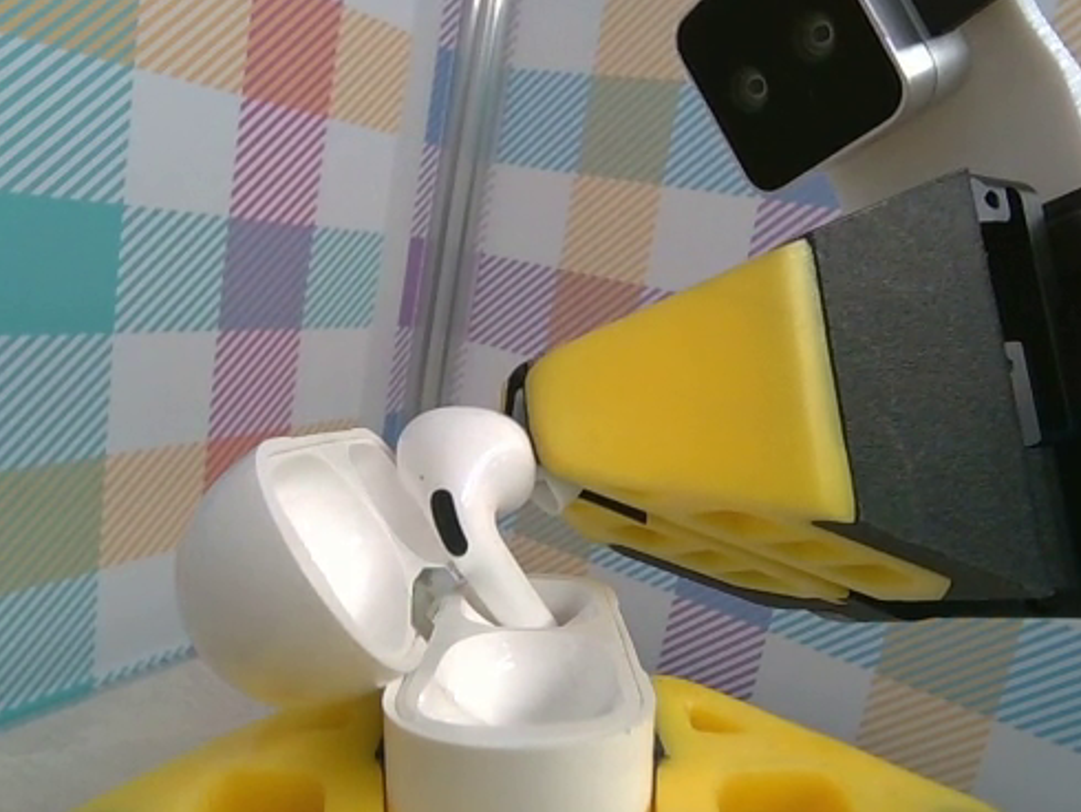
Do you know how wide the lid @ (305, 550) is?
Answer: 20 millimeters.
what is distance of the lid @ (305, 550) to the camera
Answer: 58 millimeters.
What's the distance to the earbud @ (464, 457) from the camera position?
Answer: 93 millimeters.
